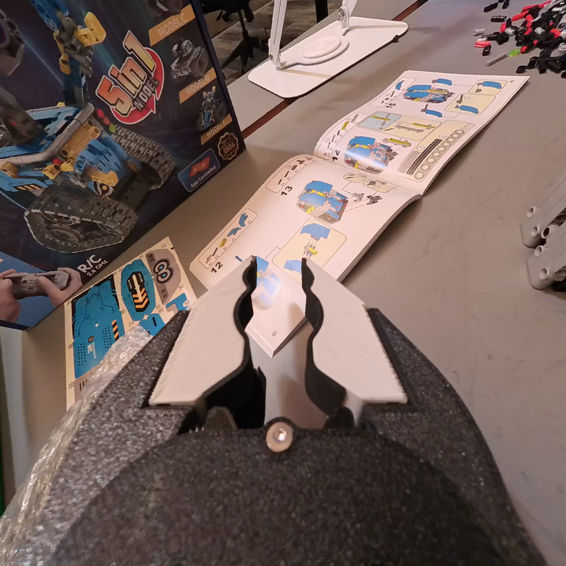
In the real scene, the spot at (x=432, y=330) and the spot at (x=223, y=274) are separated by 6.6 inches, point to point.
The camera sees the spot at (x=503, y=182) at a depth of 7.5 inches.
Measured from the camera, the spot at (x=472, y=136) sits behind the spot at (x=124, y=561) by 6.9 inches.
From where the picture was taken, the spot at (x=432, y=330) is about 6.0 inches away.
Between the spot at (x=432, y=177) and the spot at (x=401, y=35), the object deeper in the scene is the spot at (x=401, y=35).
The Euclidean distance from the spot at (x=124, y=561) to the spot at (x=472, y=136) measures 12.3 inches.
